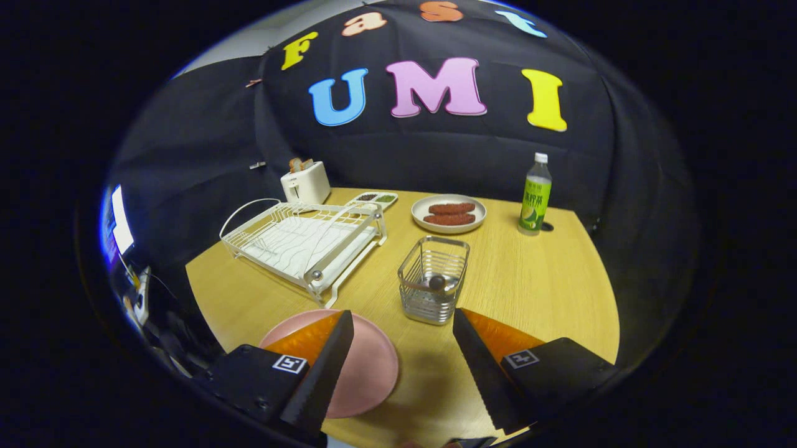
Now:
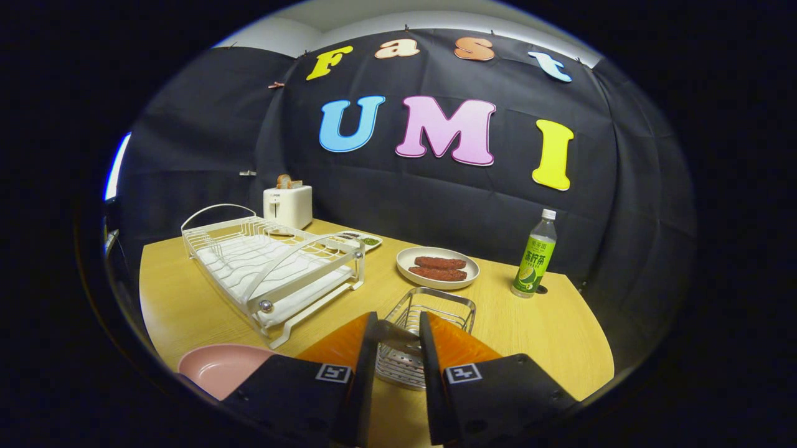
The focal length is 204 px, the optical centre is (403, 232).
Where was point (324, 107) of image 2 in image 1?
[310, 89]
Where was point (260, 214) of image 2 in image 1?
[284, 199]
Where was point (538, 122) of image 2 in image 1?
[523, 71]
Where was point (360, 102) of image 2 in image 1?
[344, 77]
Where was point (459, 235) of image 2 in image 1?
[468, 181]
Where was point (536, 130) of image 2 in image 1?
[523, 79]
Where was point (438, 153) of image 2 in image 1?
[432, 109]
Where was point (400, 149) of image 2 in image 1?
[395, 111]
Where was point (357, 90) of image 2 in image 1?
[337, 68]
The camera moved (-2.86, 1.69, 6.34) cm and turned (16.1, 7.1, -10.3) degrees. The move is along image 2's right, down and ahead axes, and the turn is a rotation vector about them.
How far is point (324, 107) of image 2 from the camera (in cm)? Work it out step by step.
In image 1: (310, 89)
Lens distortion: too large to triangulate
Depth ≈ 70.7 cm
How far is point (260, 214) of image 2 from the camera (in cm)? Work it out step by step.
In image 1: (284, 199)
Lens distortion: too large to triangulate
Depth ≈ 90.8 cm
